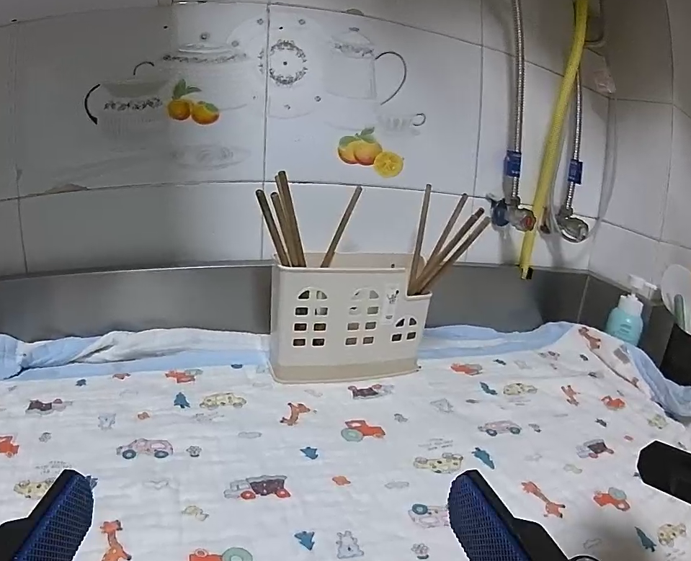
- What's the camera depth reading for the point at <7, 302>?
a. 2.5 inches
b. 18.2 inches
c. 9.4 inches
d. 4.8 inches
- b. 18.2 inches
- How far is the point at <468, 455> from where the picture was taken?
a. 16.1 inches
b. 7.4 inches
c. 35.1 inches
d. 76.6 inches
- a. 16.1 inches
- please estimate depth for the point at <373, 370>
a. 21.4 inches
b. 31.3 inches
- a. 21.4 inches
- Give the depth of the point at <577, 309> relative to the camera.
a. 74.4 inches
b. 21.1 inches
c. 32.1 inches
d. 48.9 inches
- c. 32.1 inches
- Work out how far the point at <31, 481> is from the camera's viewpoint.
a. 17.0 inches
b. 11.2 inches
- b. 11.2 inches
